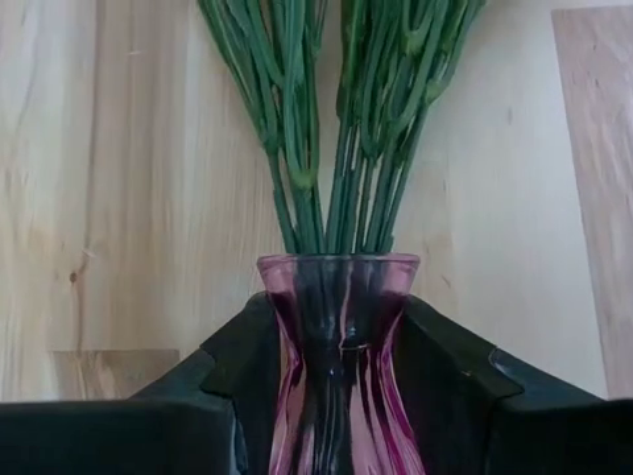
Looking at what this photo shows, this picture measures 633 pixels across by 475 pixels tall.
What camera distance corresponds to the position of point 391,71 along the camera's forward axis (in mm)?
122

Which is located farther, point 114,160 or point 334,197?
point 114,160

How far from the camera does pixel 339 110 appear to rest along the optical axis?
126 millimetres

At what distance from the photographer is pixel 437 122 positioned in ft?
0.486

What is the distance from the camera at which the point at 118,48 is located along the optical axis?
15.2cm

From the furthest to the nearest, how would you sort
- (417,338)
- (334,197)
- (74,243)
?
(74,243) > (334,197) > (417,338)

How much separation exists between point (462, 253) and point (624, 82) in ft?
0.279

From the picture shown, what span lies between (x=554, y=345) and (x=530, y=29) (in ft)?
0.359

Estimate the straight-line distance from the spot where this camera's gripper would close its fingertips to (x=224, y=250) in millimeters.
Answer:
48

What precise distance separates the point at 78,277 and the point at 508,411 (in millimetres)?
130

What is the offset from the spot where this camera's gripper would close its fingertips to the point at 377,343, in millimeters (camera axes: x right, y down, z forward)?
(9, 4, -13)

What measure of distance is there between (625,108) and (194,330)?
16.3 cm

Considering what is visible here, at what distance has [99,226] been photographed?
139 mm

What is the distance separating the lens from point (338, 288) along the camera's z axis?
0.309 feet

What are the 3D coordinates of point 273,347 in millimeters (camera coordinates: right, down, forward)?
(-9, 22, 86)

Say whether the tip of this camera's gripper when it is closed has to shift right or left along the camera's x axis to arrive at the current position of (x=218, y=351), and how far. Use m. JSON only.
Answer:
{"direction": "left", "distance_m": 0.022}

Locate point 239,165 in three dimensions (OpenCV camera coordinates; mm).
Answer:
(-26, -24, 144)

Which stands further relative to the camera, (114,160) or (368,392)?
(114,160)

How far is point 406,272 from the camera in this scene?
0.100 metres

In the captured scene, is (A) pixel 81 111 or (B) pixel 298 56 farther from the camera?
(A) pixel 81 111

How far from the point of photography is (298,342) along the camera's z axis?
9.6 centimetres

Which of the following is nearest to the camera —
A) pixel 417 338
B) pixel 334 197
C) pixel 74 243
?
pixel 417 338

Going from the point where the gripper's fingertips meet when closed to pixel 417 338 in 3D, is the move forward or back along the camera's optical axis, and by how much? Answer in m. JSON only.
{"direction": "back", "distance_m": 0.023}

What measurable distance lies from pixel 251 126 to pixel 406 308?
0.085m

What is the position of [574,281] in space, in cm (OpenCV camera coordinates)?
(8.2, 1.4, 13.9)

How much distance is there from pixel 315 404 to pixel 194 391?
0.042 metres

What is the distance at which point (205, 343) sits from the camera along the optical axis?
0.250 feet
